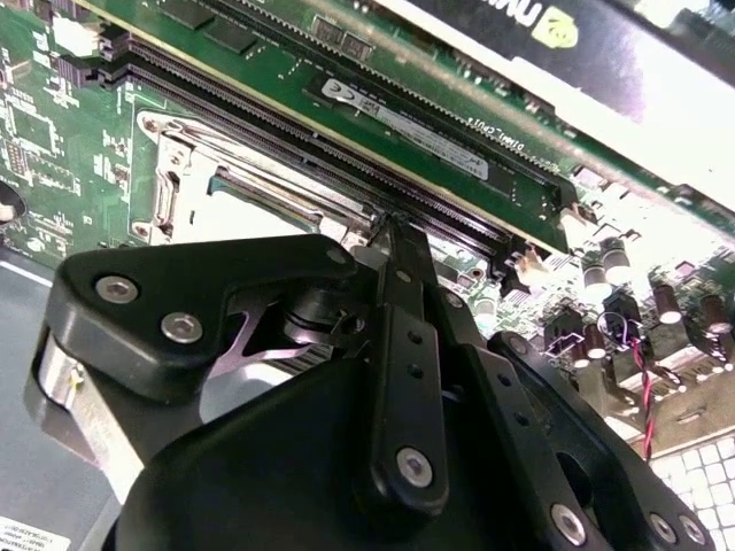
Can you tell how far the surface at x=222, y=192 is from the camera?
Looks like 16.1 centimetres.
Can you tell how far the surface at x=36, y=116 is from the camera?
Looks like 16.6 centimetres.
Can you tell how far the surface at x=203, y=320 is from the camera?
Looks like 7.7 centimetres.
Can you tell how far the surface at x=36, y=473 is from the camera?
Looks like 18.5 centimetres.
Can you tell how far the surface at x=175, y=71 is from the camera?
Looks like 14.0 centimetres.
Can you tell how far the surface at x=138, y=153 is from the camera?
Looks like 16.7 centimetres.
